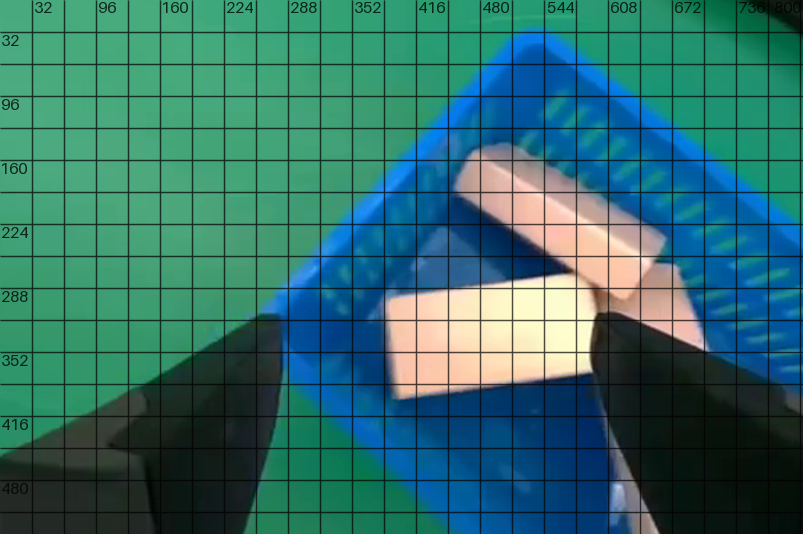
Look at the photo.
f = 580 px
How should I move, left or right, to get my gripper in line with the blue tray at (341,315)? left
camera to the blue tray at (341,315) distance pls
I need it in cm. 16.7 cm
